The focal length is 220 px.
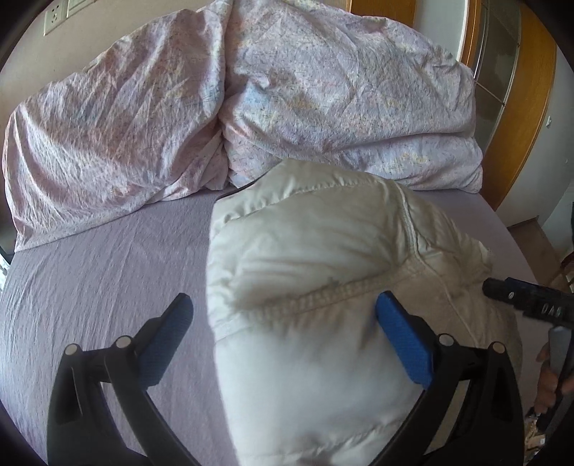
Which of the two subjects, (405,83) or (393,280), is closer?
(393,280)

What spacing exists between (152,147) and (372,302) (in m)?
0.309

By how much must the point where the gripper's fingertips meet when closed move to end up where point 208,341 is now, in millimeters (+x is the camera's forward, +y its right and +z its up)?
(43, -70, -61)

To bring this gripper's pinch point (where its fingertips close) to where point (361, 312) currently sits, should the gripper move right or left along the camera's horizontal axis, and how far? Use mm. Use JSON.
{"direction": "right", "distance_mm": 40}

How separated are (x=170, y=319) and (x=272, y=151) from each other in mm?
264

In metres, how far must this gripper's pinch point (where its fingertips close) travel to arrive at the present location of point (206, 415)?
0.138

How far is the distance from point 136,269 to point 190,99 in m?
0.237

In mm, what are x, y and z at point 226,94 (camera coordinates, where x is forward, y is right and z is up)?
(273, -90, 210)

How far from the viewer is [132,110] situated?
0.217 m

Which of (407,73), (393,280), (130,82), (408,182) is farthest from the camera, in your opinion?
(408,182)

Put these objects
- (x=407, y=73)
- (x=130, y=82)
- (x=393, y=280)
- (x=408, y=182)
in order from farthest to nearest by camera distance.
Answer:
(x=408, y=182) → (x=407, y=73) → (x=130, y=82) → (x=393, y=280)

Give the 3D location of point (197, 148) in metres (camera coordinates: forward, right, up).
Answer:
(0.278, -0.125, 0.121)

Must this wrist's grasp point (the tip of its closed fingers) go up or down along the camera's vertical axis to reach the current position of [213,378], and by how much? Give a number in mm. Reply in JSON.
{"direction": "down", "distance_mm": 88}

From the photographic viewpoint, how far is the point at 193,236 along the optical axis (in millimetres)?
260

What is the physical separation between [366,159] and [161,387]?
420 mm

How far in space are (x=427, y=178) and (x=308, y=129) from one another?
0.856 ft

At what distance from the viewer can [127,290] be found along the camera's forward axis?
200 mm

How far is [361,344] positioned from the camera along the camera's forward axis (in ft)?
0.311

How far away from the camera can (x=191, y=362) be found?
0.156 m

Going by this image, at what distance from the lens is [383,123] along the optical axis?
29.1cm

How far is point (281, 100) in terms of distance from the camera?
0.266 m

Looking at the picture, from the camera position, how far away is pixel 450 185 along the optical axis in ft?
1.223

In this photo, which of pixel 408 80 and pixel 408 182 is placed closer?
pixel 408 80

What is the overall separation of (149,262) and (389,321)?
0.255m

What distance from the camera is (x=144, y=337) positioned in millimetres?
68

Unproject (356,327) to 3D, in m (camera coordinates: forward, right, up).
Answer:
(0.101, 0.036, -0.047)

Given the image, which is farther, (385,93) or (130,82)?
(385,93)
